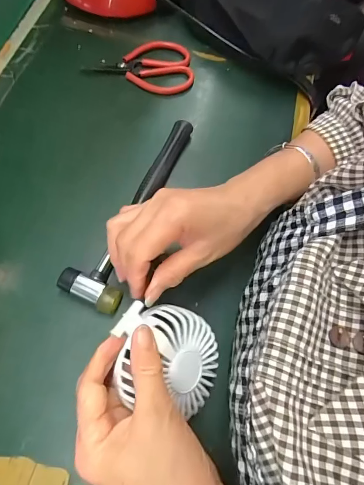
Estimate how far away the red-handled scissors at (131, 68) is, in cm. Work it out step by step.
Edge pixels: (82, 69), (194, 80)
True size parallel to the image plane ~ 15.5 cm
Apparent size = sqrt((194 - 82)**2 + (80 - 69)**2) = 113 px
Focal length ~ 340 px
Distance from the camera = focal length * true size / apparent size = 340 * 15.5 / 113 = 46.6 cm
